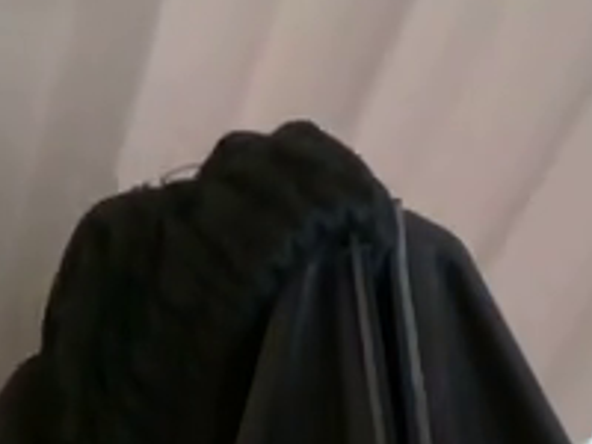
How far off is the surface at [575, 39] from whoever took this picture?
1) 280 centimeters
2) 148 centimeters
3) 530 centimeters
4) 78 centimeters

4) 78 centimeters

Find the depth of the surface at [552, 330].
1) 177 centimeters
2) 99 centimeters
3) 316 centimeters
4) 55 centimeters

2) 99 centimeters

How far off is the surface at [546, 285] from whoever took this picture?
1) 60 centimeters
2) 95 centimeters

2) 95 centimeters

